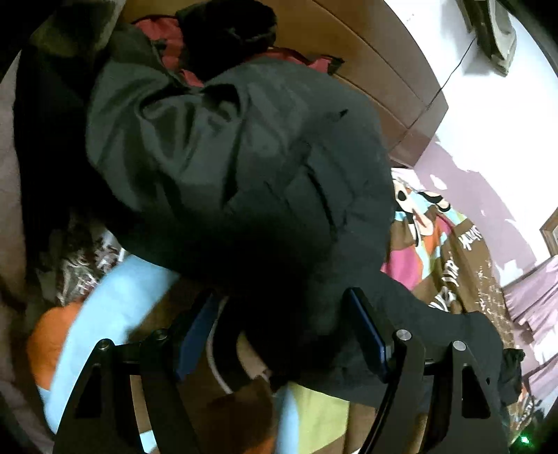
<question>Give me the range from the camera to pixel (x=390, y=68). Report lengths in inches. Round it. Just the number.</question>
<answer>17</answer>
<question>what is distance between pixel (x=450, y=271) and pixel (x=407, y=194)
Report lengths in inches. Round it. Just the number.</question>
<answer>10</answer>
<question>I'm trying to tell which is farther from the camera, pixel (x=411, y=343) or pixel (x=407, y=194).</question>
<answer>pixel (x=407, y=194)</answer>
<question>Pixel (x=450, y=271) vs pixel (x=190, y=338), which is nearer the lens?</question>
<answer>pixel (x=190, y=338)</answer>
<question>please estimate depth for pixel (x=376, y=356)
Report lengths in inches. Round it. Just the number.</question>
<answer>3</answer>
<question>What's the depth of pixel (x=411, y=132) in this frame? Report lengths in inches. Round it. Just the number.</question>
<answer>30</answer>
